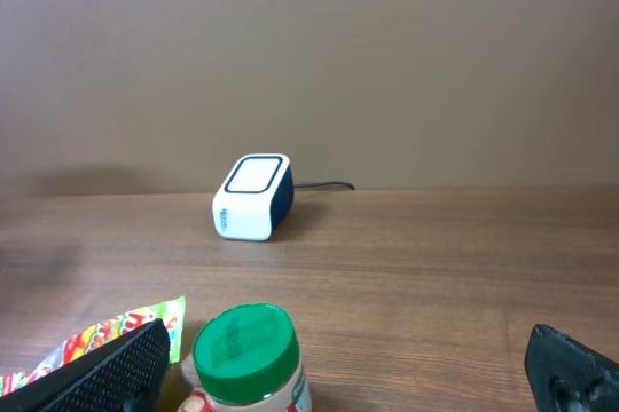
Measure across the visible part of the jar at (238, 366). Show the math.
Real size ≈ 6.1 cm
Edge pixels: (198, 375), (300, 353)
Apparent size = √((300 − 198)² + (375 − 353)²) = 104 px
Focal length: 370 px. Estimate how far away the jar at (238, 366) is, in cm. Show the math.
Depth = focal length × real size / apparent size = 370 × 6.1 / 104 = 21.7 cm
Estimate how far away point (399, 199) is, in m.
0.599
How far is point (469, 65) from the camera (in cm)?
53.2
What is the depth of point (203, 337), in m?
0.239
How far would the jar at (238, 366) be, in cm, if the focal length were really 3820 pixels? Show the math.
Depth = focal length × real size / apparent size = 3820 × 6.1 / 104 = 224.1 cm
